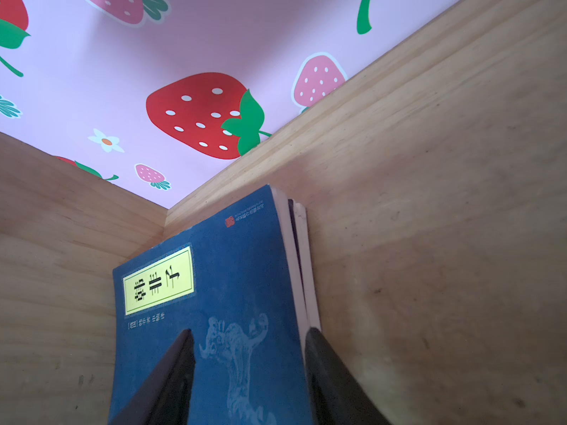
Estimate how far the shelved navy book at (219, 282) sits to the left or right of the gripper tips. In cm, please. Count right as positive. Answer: -2
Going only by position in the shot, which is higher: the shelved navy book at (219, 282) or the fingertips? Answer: the shelved navy book at (219, 282)
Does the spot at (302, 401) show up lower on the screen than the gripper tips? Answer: yes
